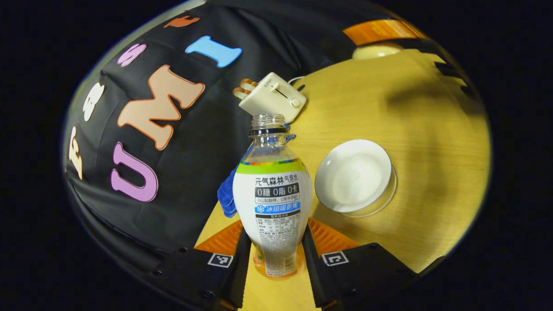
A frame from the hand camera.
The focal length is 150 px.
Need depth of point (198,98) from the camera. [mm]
489
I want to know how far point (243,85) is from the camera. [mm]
400
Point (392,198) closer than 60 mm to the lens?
No.
